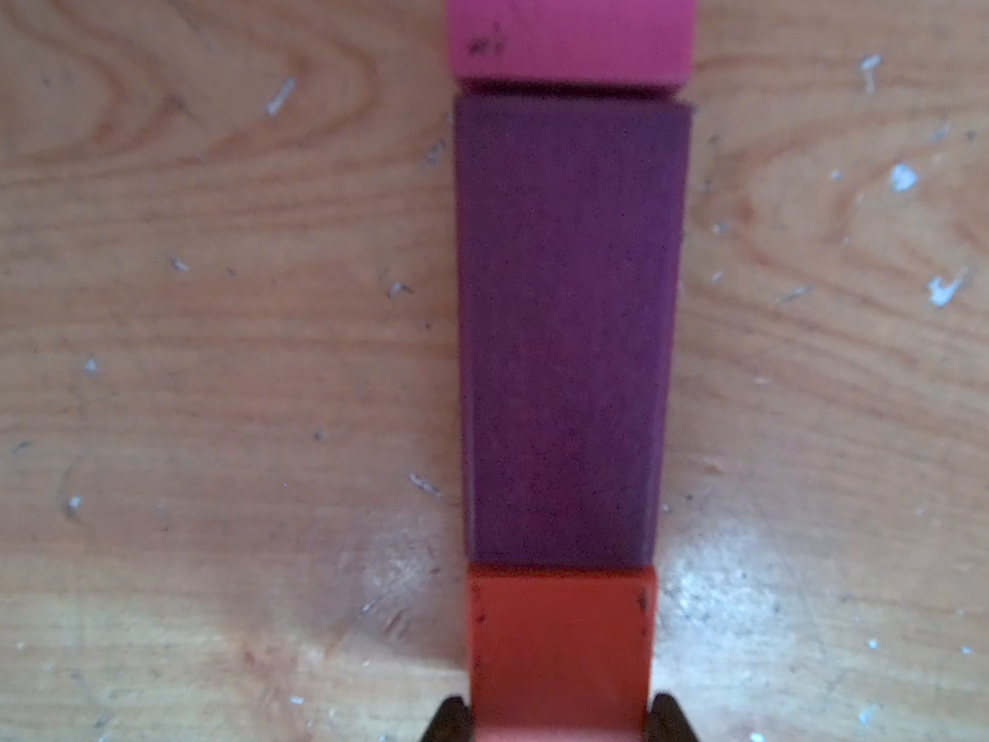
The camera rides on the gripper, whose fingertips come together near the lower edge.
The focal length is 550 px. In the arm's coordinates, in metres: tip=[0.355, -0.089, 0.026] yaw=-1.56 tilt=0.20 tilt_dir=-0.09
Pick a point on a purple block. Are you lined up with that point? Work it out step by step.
Purple block: pixel (560, 394)
Going straight down, the gripper lands at: (557, 723)
Gap right in the picture ≈ 0.001 m
Gap up in the picture ≈ 0.056 m
Picture right, in the arm's axes = (cos(yaw), sin(yaw)) = (cos(-1.56), sin(-1.56)) = (0.011, -1.000)
Picture up, in the arm's axes = (-sin(yaw), cos(yaw)) = (1.000, 0.011)
Move = gap right × picture right + gap up × picture up = 0.001 × (0.011, -1.000) + 0.056 × (1.000, 0.011) = (0.056, 0.000) m
New position = tip + move = (0.355, -0.089) + (0.056, 0.000) = (0.411, -0.089) m
Distance to move = √(0.056² + 0.000²) = 0.056 m
Lined up (within 0.02 m)? 0.056 ≥ 0.02, so no
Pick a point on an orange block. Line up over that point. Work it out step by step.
Orange block: pixel (560, 627)
Going straight down, the gripper lands at: (557, 723)
Gap right in the picture ≈ 0.000 m
Gap up in the picture ≈ 0.022 m
Picture right, in the arm's axes = (cos(yaw), sin(yaw)) = (cos(-1.56), sin(-1.56)) = (0.011, -1.000)
Picture up, in the arm's axes = (-sin(yaw), cos(yaw)) = (1.000, 0.011)
Move = gap right × picture right + gap up × picture up = 0.000 × (0.011, -1.000) + 0.022 × (1.000, 0.011) = (0.022, 0.000) m
New position = tip + move = (0.355, -0.089) + (0.022, 0.000) = (0.377, -0.089) m
Distance to move = √(0.022² + 0.000²) = 0.022 m
Lined up to begin with (within 0.02 m)? 0.022 ≥ 0.02, so no
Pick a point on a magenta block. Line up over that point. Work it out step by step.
Magenta block: pixel (566, 6)
Going straight down, the gripper lands at: (557, 723)
Gap right in the picture ≈ 0.001 m
Gap up in the picture ≈ 0.099 m
Picture right, in the arm's axes = (cos(yaw), sin(yaw)) = (cos(-1.56), sin(-1.56)) = (0.011, -1.000)
Picture up, in the arm's axes = (-sin(yaw), cos(yaw)) = (1.000, 0.011)
Move = gap right × picture right + gap up × picture up = 0.001 × (0.011, -1.000) + 0.099 × (1.000, 0.011) = (0.099, 0.000) m
New position = tip + move = (0.355, -0.089) + (0.099, 0.000) = (0.454, -0.089) m
Distance to move = √(0.099² + 0.000²) = 0.099 m
Lined up to begin with (within 0.02 m)? 0.099 ≥ 0.02, so no
